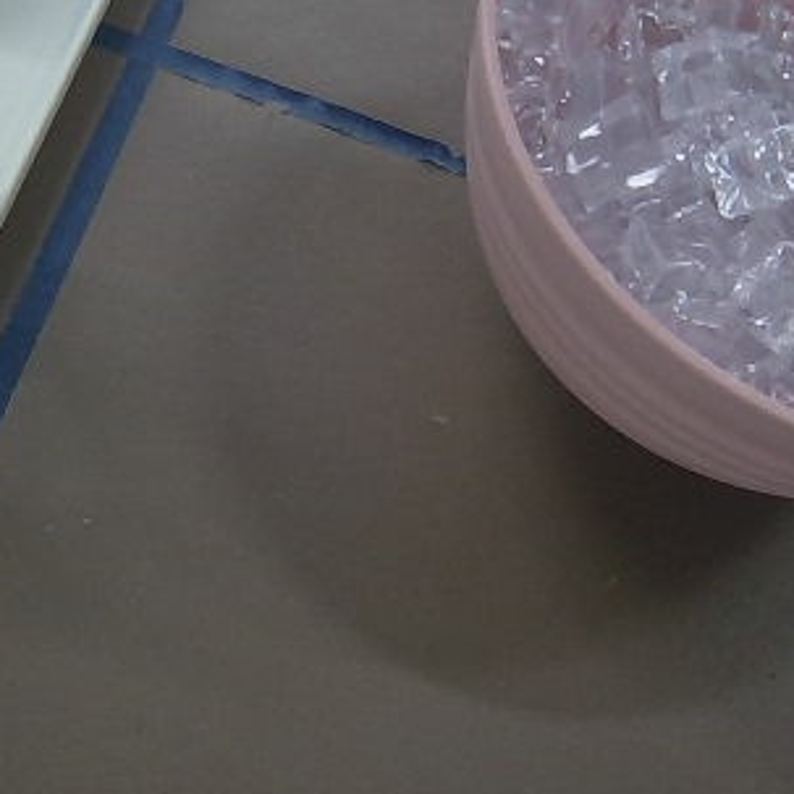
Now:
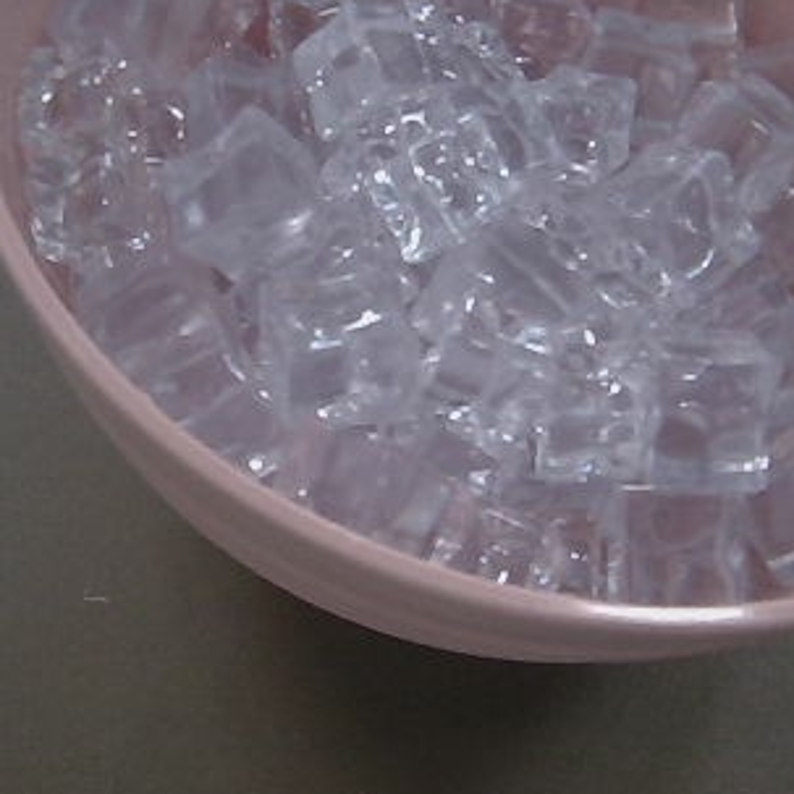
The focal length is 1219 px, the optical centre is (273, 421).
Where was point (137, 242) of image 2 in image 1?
[551, 171]
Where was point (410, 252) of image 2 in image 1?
[726, 210]
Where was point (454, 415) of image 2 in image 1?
[757, 323]
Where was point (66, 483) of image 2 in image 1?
[421, 336]
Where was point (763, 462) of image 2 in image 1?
out of view
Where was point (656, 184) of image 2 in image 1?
out of view
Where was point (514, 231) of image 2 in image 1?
out of view
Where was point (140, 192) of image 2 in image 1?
[551, 138]
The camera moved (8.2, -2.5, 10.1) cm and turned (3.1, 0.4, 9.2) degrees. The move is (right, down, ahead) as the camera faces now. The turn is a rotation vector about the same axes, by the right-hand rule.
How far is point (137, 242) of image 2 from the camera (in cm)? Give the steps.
In image 1: (551, 171)
Lens distortion: small
Without the rotation = (551, 171) rotated by (-3.1, -0.4, -9.2) degrees = (501, 199)
Parallax in x = 501 - 137 = 364 px
Pixels from centre = 501 - 273 = 228 px
Depth = (focal length × move right - pixels from centre × move ahead) / parallax = (1219 × 8.2 - 228 × 10.1) / 364 = (9995.8 - 2302.8) / 364 = 7693 / 364 = 21.1 cm
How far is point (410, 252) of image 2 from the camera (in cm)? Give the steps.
In image 1: (726, 210)
Lens distortion: small
Without the rotation = (726, 210) rotated by (-3.1, -0.4, -9.2) degrees = (678, 210)
Parallax in x = 678 - 410 = 268 px
Pixels from centre = 678 - 273 = 405 px
Depth = (focal length × move right - pixels from centre × move ahead) / parallax = (1219 × 8.2 - 405 × 10.1) / 268 = (9995.8 - 4090.5) / 268 = 5905.3 / 268 = 22.0 cm
